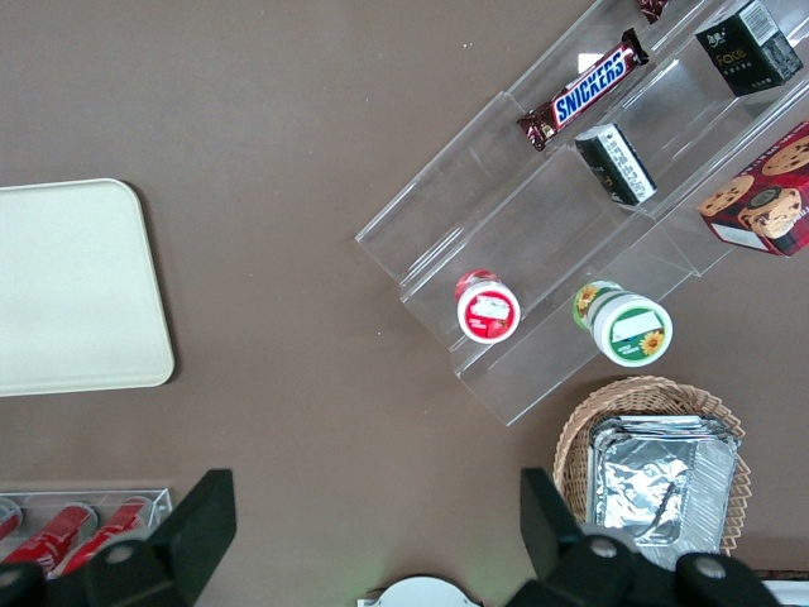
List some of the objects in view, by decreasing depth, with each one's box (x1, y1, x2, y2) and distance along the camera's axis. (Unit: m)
round wicker basket: [554, 377, 751, 554], 0.602 m
clear plastic bin: [356, 0, 809, 424], 0.573 m
chocolate bar: [517, 29, 648, 150], 0.475 m
chocolate bar: [575, 123, 656, 206], 0.415 m

